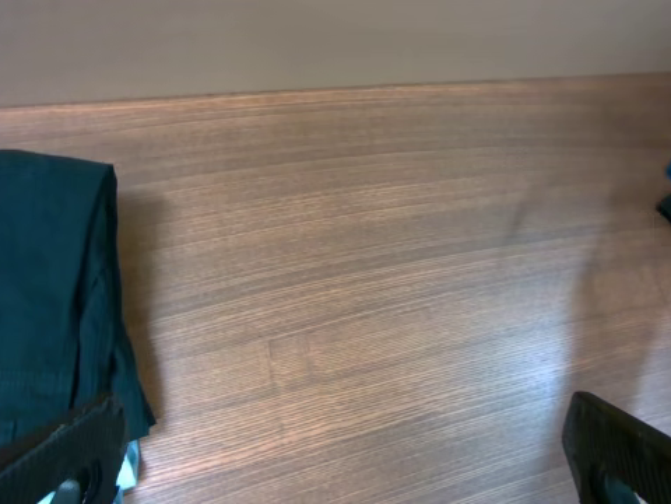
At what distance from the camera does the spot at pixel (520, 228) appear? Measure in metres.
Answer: ~0.53 m
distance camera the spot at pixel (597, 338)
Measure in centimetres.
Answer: ~50 cm
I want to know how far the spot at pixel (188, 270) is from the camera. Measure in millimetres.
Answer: ~439 mm
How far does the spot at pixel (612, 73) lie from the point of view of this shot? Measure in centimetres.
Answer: ~65 cm
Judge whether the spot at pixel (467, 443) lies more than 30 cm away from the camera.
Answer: yes
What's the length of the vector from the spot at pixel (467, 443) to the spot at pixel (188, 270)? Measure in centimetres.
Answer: ~31 cm
